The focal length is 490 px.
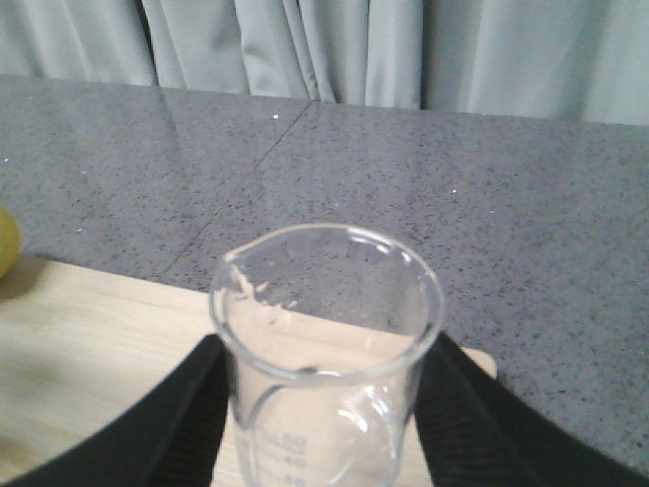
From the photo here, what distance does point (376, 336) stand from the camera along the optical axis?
138 millimetres

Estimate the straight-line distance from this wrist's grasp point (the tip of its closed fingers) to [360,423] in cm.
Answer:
1.6

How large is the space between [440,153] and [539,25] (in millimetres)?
140

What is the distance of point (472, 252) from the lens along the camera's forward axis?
33.8 centimetres

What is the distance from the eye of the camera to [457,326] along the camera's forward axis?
28.7 centimetres

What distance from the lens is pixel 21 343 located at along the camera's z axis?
0.881 ft

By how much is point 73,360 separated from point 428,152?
0.324 metres

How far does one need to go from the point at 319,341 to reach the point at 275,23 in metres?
0.442

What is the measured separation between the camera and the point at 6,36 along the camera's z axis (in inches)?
25.58

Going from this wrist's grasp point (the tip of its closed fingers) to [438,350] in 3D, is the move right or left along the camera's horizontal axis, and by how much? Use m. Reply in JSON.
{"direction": "right", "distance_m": 0.022}

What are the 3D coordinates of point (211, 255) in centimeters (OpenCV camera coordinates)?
(-8.2, 1.6, 35.0)

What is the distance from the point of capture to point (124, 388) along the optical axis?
24.4 cm

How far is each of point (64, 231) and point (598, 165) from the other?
43.2cm

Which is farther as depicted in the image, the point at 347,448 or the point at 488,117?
the point at 488,117

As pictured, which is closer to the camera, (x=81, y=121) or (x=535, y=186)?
(x=535, y=186)

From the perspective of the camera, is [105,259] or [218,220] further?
[218,220]

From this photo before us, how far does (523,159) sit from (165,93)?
41.1 centimetres

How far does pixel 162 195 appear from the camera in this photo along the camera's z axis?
16.47 inches

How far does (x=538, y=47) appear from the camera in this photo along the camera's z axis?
0.454m

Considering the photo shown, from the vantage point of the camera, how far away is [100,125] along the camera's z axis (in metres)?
0.536

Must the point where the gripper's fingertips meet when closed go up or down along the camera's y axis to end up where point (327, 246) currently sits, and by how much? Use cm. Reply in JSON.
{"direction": "up", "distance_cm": 2.9}

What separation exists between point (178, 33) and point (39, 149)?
19.2 centimetres

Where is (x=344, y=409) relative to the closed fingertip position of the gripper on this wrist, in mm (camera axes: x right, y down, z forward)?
(3, 9, -2)

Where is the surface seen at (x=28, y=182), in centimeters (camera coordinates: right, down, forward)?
(-26.7, -4.5, 44.7)

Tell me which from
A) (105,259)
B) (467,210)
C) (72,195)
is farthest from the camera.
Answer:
(72,195)

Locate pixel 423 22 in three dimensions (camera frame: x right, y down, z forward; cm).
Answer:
(9.2, -20.3, 48.3)

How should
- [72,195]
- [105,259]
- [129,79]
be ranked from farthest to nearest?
[129,79]
[72,195]
[105,259]
